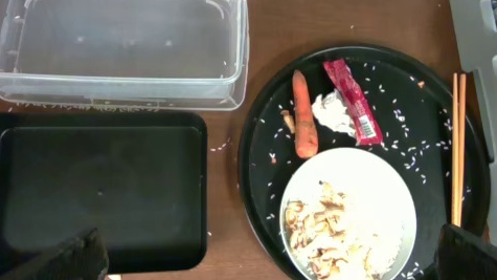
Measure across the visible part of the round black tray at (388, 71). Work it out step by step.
Actual size ≈ 31.0 cm
Edge pixels: (238, 173), (450, 178)
Size in pixels = √((450 − 238)² + (178 − 173)²) = 212 px
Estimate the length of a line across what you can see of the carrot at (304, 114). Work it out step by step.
Actual size ≈ 11.9 cm
Edge pixels: (303, 74), (307, 157)
Size in pixels = √((307 − 303)² + (157 − 74)²) = 83 px
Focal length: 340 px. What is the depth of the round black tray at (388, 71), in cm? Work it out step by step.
Distance from the camera = focal length × actual size / size in pixels = 340 × 31.0 / 212 = 49.7 cm
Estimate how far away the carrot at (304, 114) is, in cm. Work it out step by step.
Distance from the camera = focal length × actual size / size in pixels = 340 × 11.9 / 83 = 48.7 cm
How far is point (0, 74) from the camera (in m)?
0.35
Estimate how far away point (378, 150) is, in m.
0.49
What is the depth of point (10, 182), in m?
0.41
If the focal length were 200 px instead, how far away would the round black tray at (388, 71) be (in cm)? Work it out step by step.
Distance from the camera = focal length × actual size / size in pixels = 200 × 31.0 / 212 = 29.2 cm
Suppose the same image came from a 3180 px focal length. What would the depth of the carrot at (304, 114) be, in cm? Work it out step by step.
Distance from the camera = focal length × actual size / size in pixels = 3180 × 11.9 / 83 = 455.9 cm
